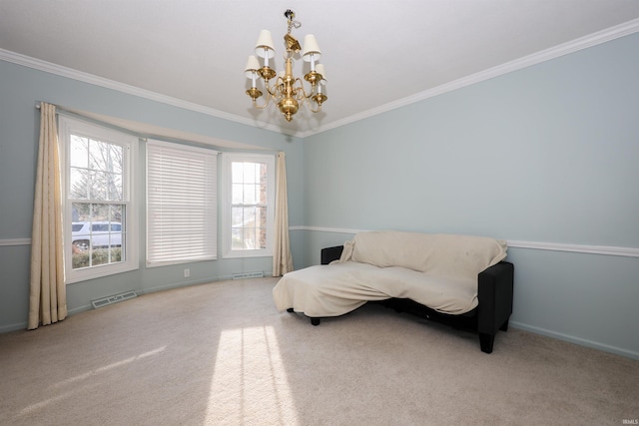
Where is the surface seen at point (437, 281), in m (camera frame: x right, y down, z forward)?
(1.15, 0.67, 2.55)

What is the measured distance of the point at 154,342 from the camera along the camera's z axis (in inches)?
91.6

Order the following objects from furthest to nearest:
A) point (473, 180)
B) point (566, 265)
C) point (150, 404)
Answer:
1. point (473, 180)
2. point (566, 265)
3. point (150, 404)

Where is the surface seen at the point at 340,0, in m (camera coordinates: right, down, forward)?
(0.15, -1.52, 1.88)

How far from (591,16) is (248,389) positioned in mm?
3724

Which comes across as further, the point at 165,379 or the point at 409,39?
the point at 409,39

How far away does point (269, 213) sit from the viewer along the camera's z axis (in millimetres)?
4734

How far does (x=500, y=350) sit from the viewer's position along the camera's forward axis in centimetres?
221

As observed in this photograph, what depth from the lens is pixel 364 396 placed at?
5.42 ft

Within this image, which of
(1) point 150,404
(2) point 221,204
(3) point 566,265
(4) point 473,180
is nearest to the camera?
(1) point 150,404

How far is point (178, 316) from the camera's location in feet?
9.46

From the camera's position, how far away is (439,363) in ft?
6.59

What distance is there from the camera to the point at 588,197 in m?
2.28

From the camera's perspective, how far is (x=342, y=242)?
439cm

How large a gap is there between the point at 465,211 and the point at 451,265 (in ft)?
2.22

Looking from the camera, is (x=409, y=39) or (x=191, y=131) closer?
(x=409, y=39)

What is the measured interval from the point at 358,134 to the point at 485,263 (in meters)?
2.52

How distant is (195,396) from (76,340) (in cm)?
155

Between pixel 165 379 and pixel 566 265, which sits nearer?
pixel 165 379

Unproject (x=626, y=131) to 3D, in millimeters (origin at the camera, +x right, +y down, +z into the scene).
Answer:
(2494, -665, 2135)

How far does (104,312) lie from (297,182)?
11.0 feet

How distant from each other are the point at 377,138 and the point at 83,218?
3.89 meters

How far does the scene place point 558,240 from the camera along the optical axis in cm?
242
